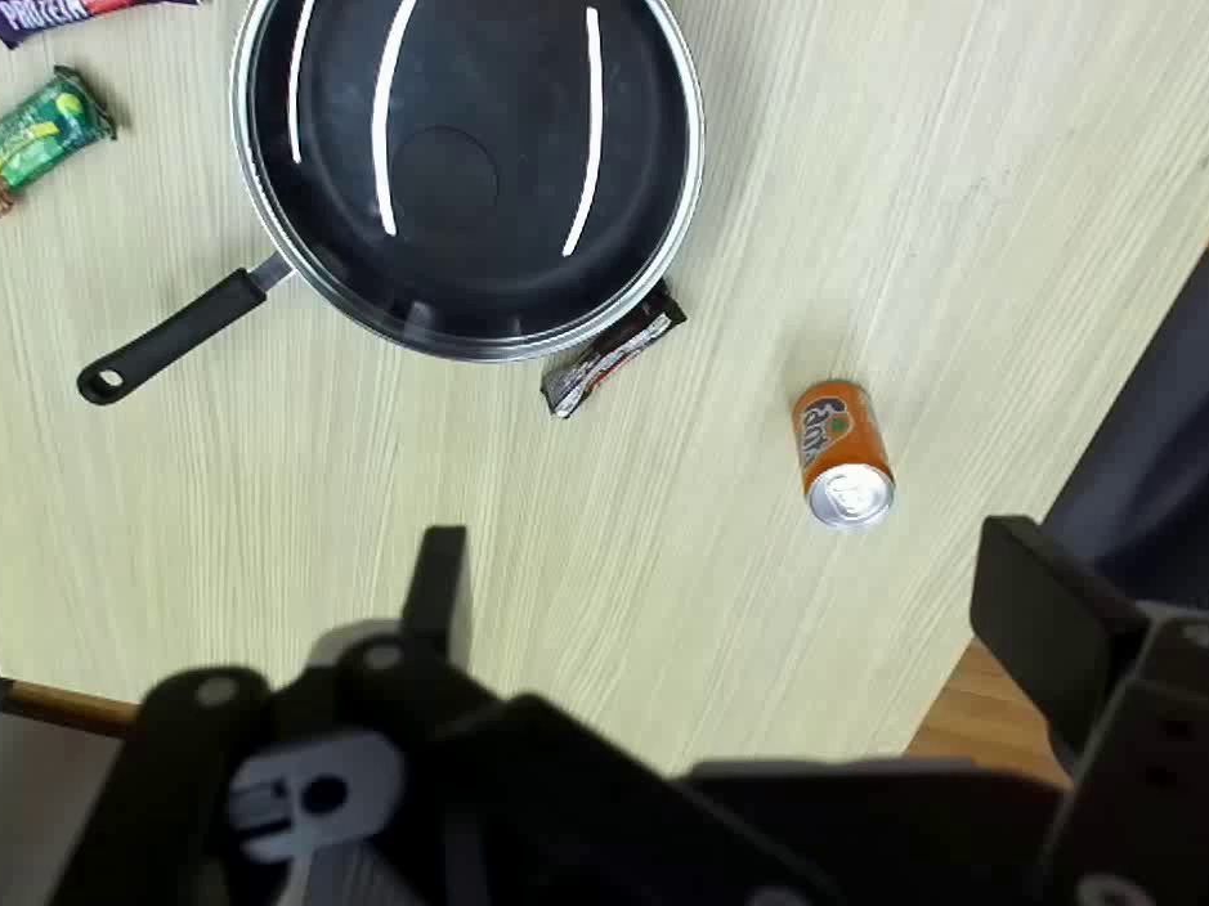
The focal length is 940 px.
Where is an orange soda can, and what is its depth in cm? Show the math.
Position in the image: (846, 453)
Edges: (802, 468), (882, 441)
Apparent size = sqrt((882 - 802)^2 + (468 - 441)^2) = 84 px
Actual size: about 5.5 cm
Depth = focal length * actual size / apparent size = 940 * 5.5 / 84 = 61.5 cm
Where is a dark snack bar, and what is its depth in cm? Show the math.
Position in the image: (614, 349)
Edges: (546, 404), (674, 298)
Apparent size = sqrt((674 - 546)^2 + (404 - 298)^2) = 166 px
Actual size: about 12.1 cm
Depth = focal length * actual size / apparent size = 940 * 12.1 / 166 = 68.5 cm
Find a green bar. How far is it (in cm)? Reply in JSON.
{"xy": [31, 139], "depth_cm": 62.0}
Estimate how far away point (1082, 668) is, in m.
0.126
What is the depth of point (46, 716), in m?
1.962
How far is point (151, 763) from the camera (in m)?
0.094
